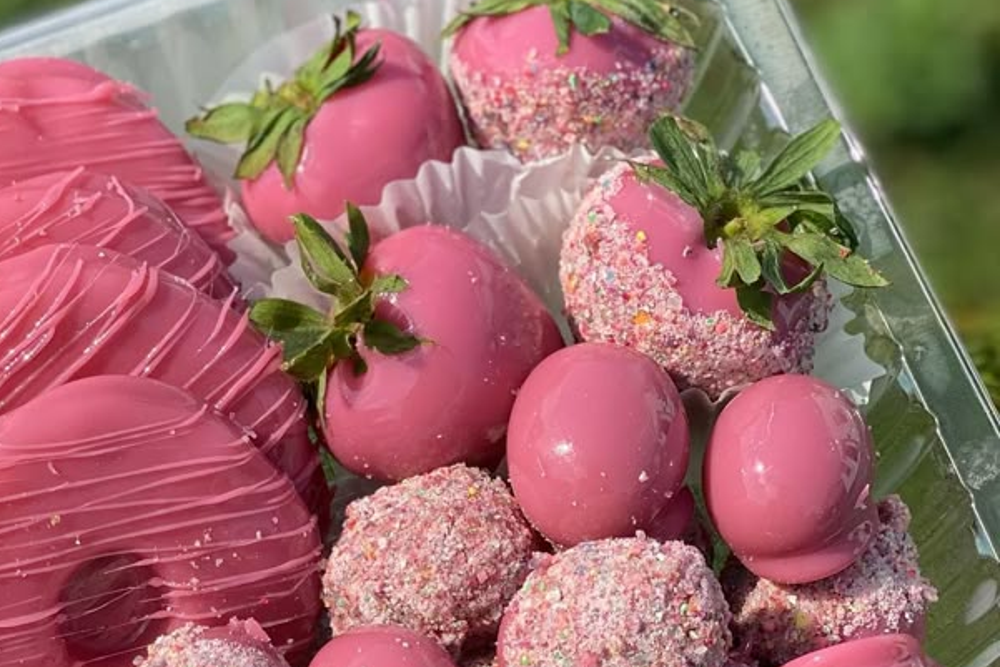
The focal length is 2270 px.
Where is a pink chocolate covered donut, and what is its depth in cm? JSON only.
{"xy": [59, 348], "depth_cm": 40.6}
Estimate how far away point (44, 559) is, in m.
0.401
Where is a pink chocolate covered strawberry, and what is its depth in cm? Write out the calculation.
Location: (711, 256)
Opposite edges: (561, 273), (854, 243)
Size in the image = √((854 − 561)² + (273 − 243)²) = 295 px
Real size ≈ 5.3 cm
Depth = focal length × real size / size in the image = 2270 × 5.3 / 295 = 40.8 cm
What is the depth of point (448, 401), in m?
0.406
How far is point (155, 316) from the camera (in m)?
0.410
